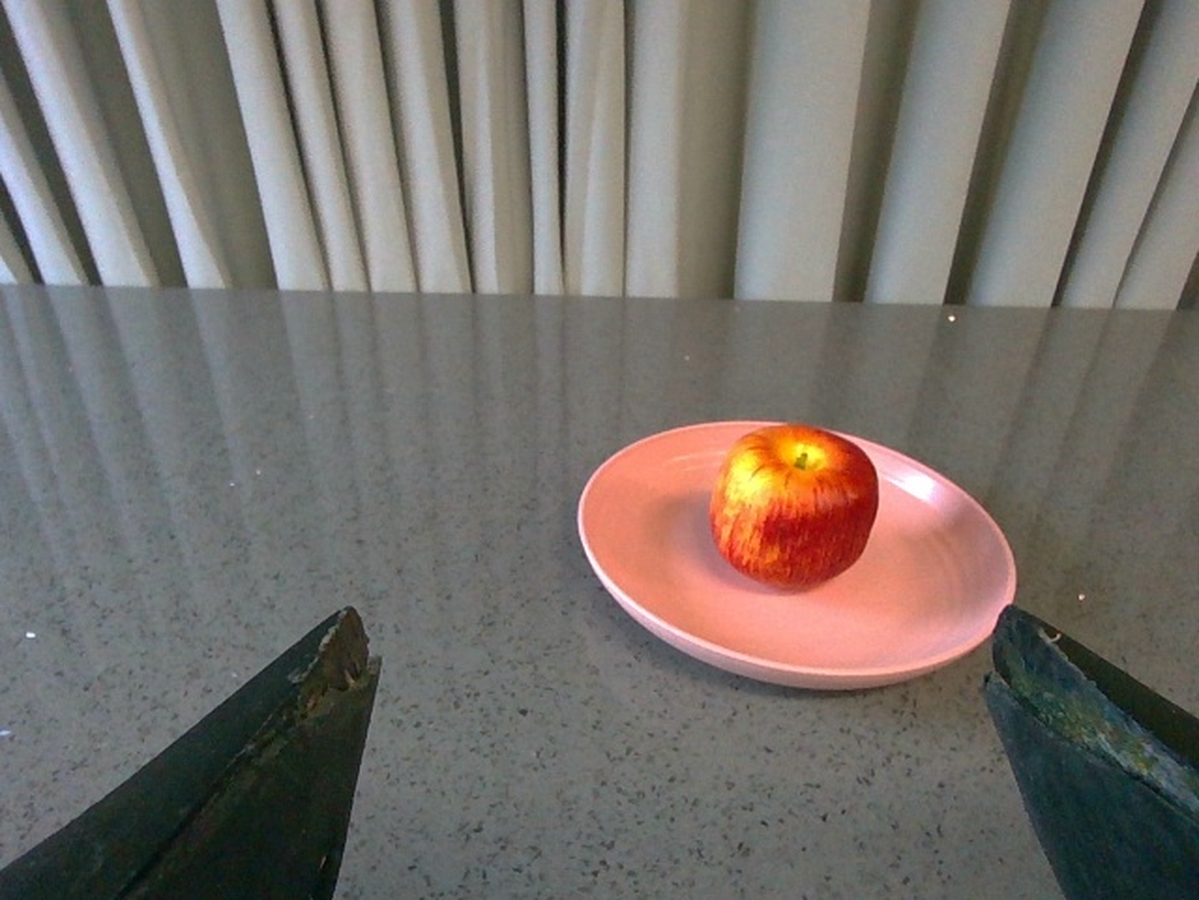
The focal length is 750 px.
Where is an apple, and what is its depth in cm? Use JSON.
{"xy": [795, 507], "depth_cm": 30.3}
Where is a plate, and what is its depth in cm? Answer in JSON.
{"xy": [637, 537], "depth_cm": 37.0}
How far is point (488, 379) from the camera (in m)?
0.56
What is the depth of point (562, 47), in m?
0.62
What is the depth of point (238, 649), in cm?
30.5
